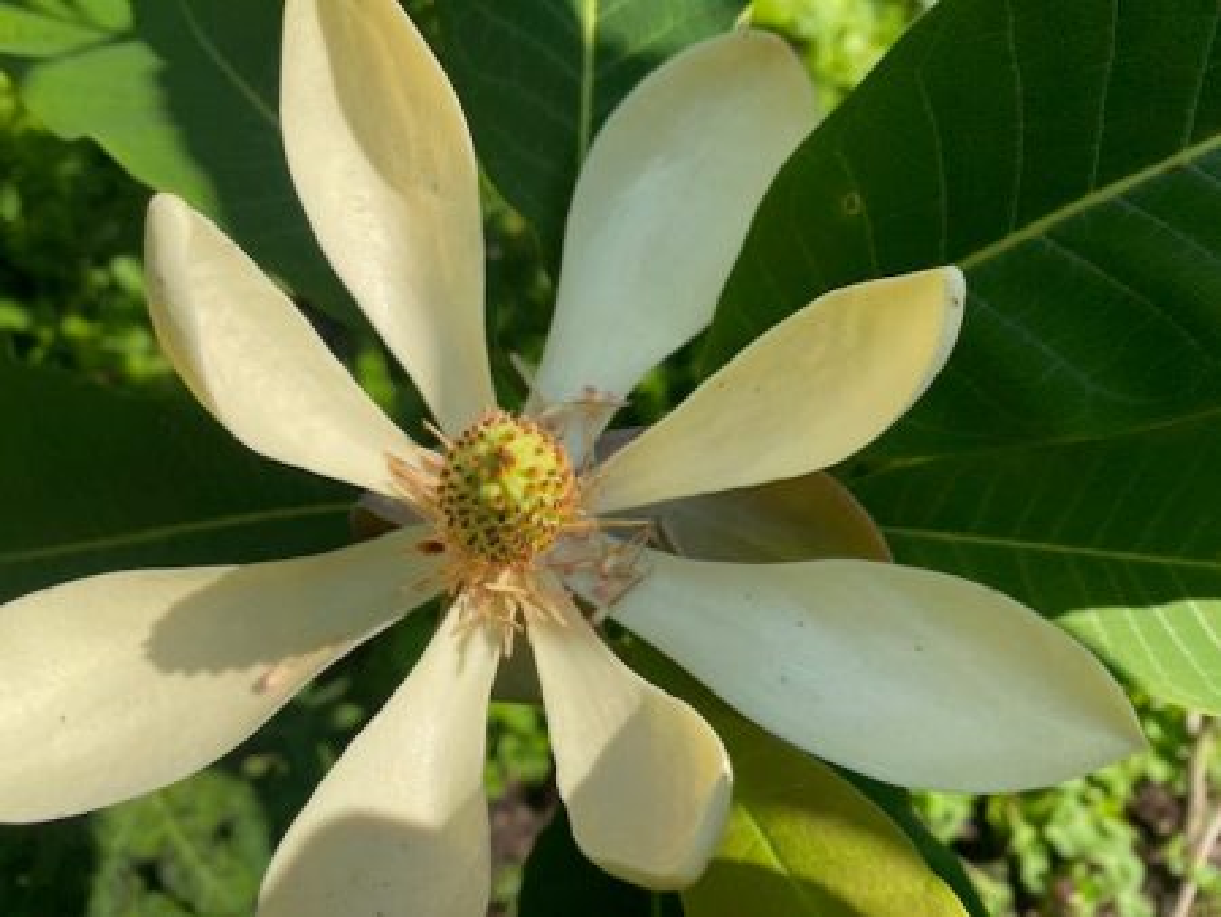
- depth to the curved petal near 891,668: 417 millimeters
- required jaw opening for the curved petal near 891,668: 33 millimeters
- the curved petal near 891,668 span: 85 millimeters
